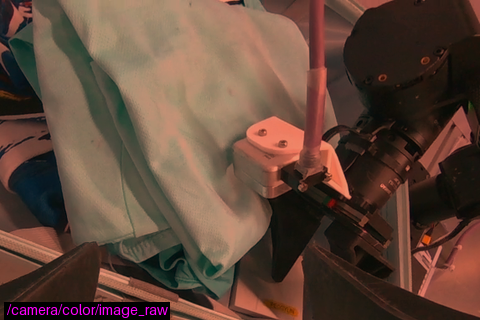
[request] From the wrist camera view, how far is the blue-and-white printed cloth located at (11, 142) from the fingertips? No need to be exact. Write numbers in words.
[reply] twenty centimetres
